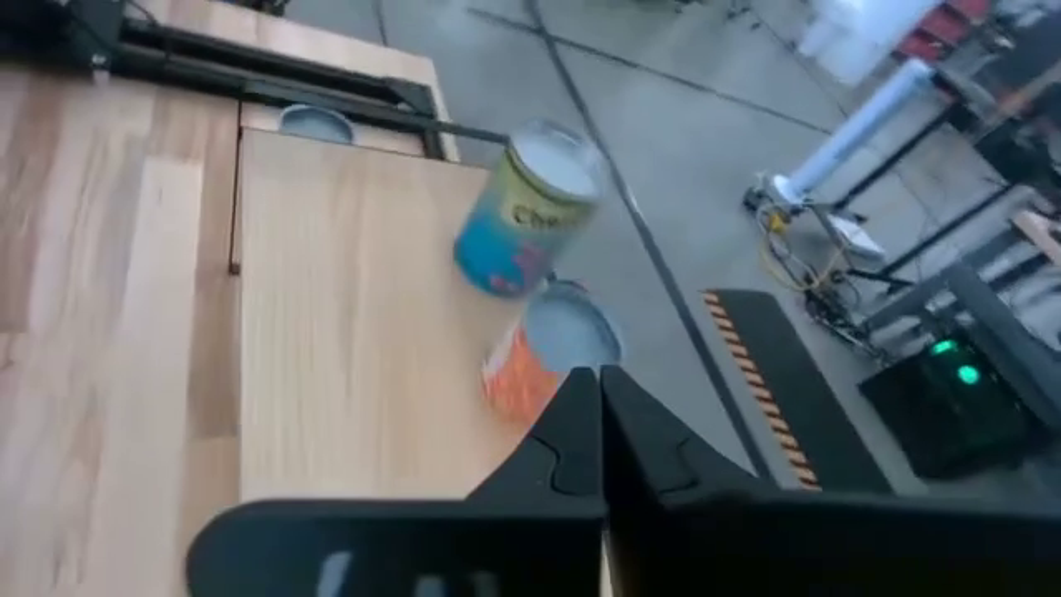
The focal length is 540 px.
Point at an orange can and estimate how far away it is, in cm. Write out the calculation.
Pixel: (561, 339)
Edges: (485, 391), (601, 312)
Size in the image = √((601 − 485)² + (391 − 312)²) = 140 px
Physical size ≈ 8.0 cm
Distance = focal length × physical size / size in the image = 540 × 8.0 / 140 = 30.9 cm
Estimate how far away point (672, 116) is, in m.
3.189
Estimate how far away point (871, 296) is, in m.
2.704
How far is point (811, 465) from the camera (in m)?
1.847
